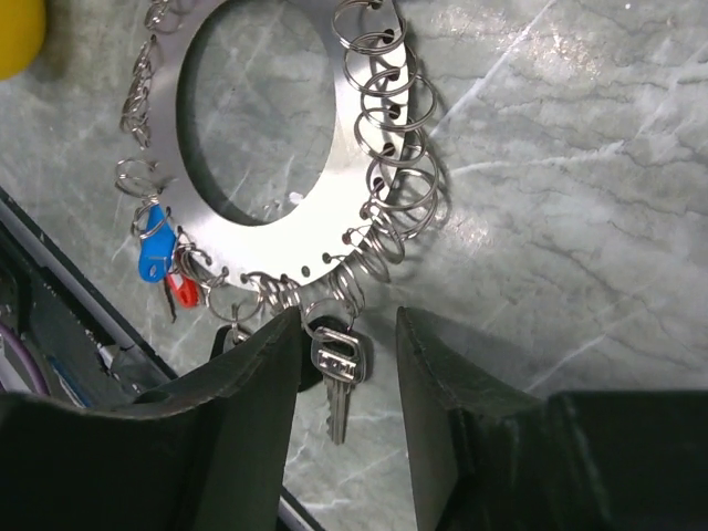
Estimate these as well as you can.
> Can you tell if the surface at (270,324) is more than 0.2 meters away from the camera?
No.
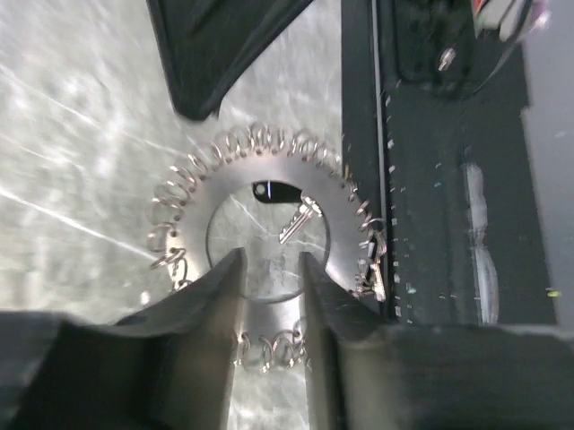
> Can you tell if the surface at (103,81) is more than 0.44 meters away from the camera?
No.
